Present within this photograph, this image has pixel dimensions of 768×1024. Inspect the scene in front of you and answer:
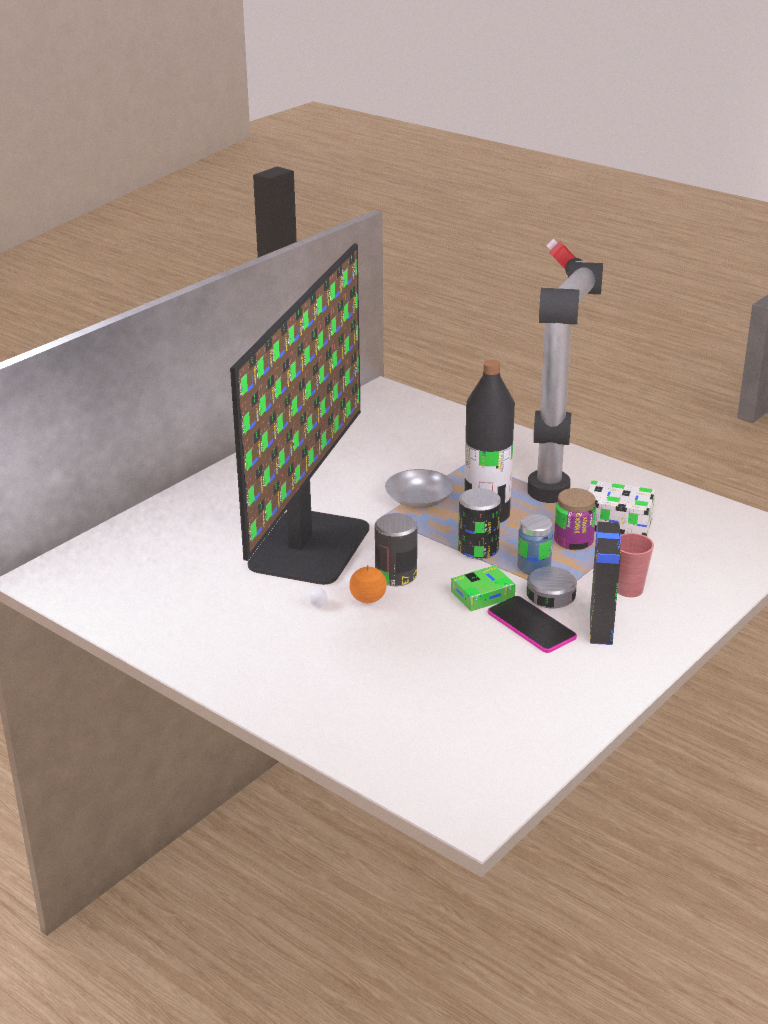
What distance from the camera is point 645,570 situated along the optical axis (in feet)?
8.02

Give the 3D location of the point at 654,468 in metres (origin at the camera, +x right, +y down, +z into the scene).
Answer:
(0.877, -0.141, 4.644)

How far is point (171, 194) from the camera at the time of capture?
7044 mm

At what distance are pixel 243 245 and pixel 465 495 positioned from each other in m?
4.12

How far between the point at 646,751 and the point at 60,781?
1.41m

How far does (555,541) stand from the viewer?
261.3cm

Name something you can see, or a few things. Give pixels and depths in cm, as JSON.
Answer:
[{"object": "phone", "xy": [532, 624], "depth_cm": 239.1}, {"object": "cup", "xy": [634, 563], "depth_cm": 242.6}]

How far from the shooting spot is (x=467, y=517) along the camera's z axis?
2.54 meters

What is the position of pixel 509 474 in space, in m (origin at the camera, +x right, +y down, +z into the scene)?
(0.232, -0.069, 2.646)

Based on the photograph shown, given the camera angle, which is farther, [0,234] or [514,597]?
[0,234]

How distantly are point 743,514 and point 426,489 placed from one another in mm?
604

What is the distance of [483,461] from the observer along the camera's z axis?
8.563 feet

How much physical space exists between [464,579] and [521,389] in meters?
2.76

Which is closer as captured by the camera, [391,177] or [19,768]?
[19,768]

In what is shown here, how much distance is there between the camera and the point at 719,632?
2.38m

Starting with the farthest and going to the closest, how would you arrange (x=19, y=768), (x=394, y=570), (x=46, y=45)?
(x=46, y=45), (x=19, y=768), (x=394, y=570)

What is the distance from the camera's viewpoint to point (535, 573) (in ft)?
8.11

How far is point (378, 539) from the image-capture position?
2.47 meters
